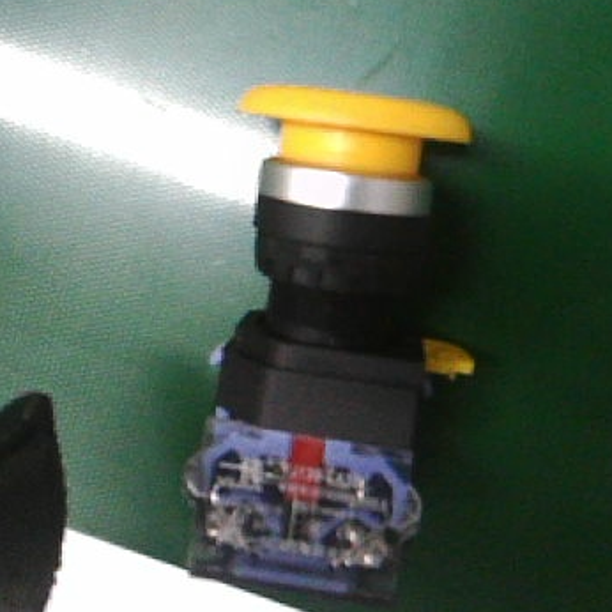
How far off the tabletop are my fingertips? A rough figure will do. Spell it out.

Four centimetres

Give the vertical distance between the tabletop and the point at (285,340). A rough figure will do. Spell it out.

Three centimetres

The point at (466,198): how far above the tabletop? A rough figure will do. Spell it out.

Zero centimetres

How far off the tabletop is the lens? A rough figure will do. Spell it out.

Sixteen centimetres

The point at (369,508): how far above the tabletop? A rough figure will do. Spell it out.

Four centimetres

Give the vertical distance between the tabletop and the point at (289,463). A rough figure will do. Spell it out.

Four centimetres

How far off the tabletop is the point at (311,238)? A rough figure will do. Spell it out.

Four centimetres

